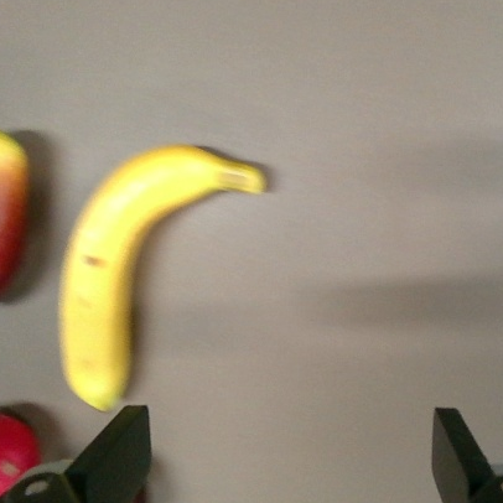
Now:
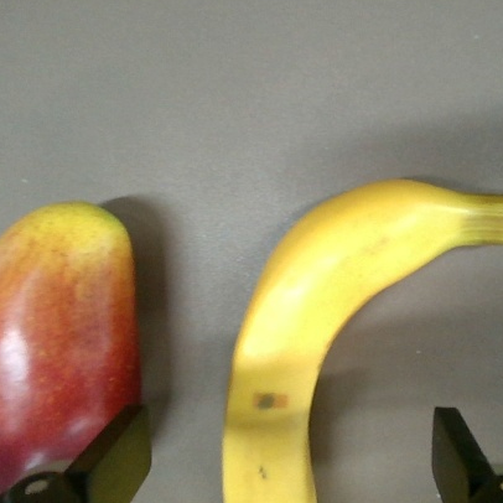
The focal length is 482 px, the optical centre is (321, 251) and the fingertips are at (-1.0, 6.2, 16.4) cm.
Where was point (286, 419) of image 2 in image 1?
[104, 274]
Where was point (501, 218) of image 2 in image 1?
[240, 176]
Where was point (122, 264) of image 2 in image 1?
[17, 171]
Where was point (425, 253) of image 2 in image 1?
[196, 190]
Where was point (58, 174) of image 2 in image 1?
out of view
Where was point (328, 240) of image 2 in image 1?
[138, 176]
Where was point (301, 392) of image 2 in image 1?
[115, 259]
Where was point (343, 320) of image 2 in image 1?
[147, 222]
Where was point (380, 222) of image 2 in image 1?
[169, 170]
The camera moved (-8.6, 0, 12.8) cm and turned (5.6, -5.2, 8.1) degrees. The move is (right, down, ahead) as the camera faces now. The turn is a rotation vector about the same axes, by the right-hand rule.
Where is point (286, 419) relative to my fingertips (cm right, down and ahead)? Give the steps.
Match in image 1: (104, 274)
Lens distortion: small
With the camera's turn undone = (104, 274) rotated by (-5.6, 5.2, -8.1) degrees = (161, 347)
Disparity in x = 161 − 286 = -125 px
Pixels from centre = 161 − 321 = -160 px
Depth = (focal length × move right − pixels from centre × move ahead) ÷ disparity = (482 × (-8.6) − (-160) × 12.8) ÷ (-125) = (-4145.2 − (-2048)) ÷ (-125) = -2097.2 ÷ (-125) = 16.8 cm
Right of the camera = (x − centre x) × depth ÷ focal length = (286 − 321) × 16.8 ÷ 482 = -1.2 cm
Down from the camera = (y − centre y) × depth ÷ focal length = (419 − 251) × 16.8 ÷ 482 = 5.9 cm
From the fingertips = (right, down, depth) − fingertips = (-1.2, 5.9, 16.8) − (-1.0, 6.2, 16.4) = (-0.2, -0.3, 0.4) cm
Between the fingers? yes
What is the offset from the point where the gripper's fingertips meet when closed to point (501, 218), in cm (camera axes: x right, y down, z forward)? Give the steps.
Match in image 1: (240, 176)
Lens distortion: small
With the camera's turn undone = (240, 176) rotated by (-5.6, 5.2, -8.1) degrees = (279, 233)
Disparity in x = 279 − 501 = -222 px
Pixels from centre = 279 − 321 = -42 px
Depth = (focal length × move right − pixels from centre × move ahead) ÷ disparity = (482 × (-8.6) − (-42) × 12.8) ÷ (-222) = (-4145.2 − (-537.6)) ÷ (-222) = -3607.6 ÷ (-222) = 16.3 cm
Right of the camera = (x − centre x) × depth ÷ focal length = (501 − 321) × 16.3 ÷ 482 = 6.1 cm
Down from the camera = (y − centre y) × depth ÷ focal length = (218 − 251) × 16.3 ÷ 482 = -1.1 cm
From the fingertips = (right, down, depth) − fingertips = (6.1, -1.1, 16.3) − (-1.0, 6.2, 16.4) = (7.1, -7.3, -0.1) cm
Between the fingers? no
